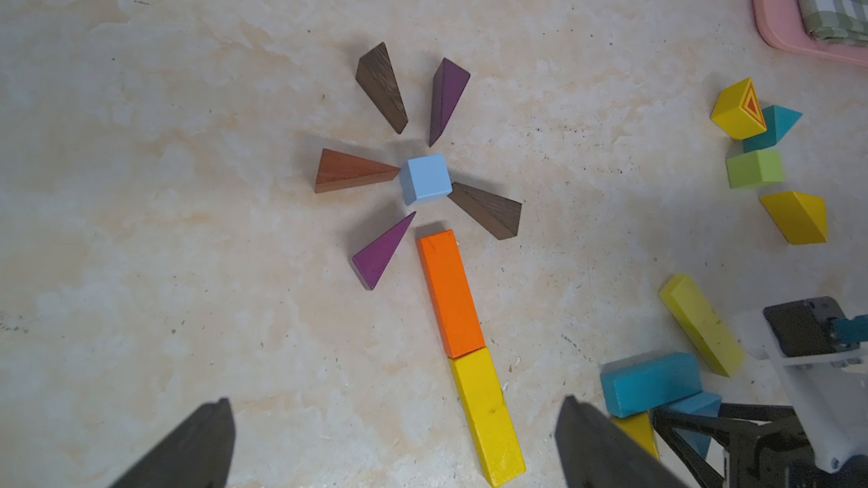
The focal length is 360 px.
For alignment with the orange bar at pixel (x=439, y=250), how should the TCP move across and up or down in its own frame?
To line the gripper up with the orange bar at pixel (x=439, y=250) in its own frame, it should move 0.042 meters to the right and 0.067 meters down.

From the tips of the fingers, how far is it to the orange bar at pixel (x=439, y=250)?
The distance separating the orange bar from the fingertips is 0.193 meters.

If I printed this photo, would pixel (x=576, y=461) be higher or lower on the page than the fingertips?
Pixel (x=576, y=461) is lower in the photo.

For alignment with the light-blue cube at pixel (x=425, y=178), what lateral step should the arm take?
For the fingers to line up with the light-blue cube at pixel (x=425, y=178), the hand should shift 0.030 meters to the right.

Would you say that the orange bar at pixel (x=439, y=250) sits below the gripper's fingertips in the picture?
No.

